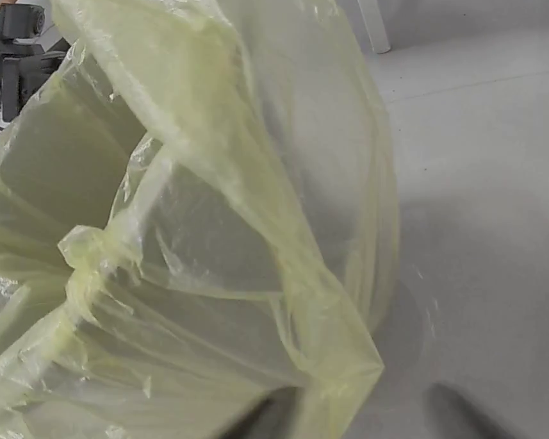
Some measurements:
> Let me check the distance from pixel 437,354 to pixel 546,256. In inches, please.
4.9
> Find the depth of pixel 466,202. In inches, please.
10.6
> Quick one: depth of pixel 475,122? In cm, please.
30.1
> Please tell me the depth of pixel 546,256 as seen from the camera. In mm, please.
212
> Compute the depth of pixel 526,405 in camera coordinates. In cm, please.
17.6
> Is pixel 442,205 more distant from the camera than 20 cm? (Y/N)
Y.
